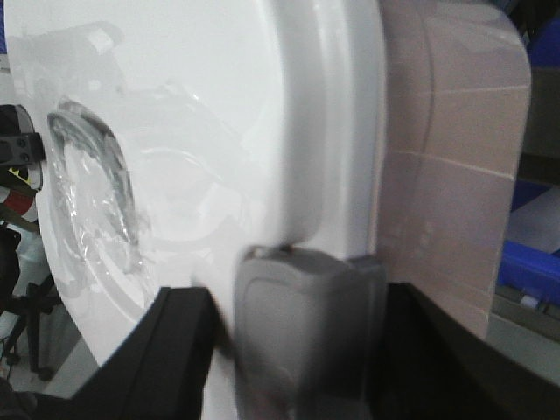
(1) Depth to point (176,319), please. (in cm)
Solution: about 9.2 centimetres
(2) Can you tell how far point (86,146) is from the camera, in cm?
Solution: about 16.4 centimetres
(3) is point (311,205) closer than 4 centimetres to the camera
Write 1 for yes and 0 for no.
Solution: 0
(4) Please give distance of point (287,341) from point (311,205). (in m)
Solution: about 0.028 metres
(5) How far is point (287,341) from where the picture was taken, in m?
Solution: about 0.087 metres
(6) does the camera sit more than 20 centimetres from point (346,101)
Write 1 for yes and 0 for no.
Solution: 0
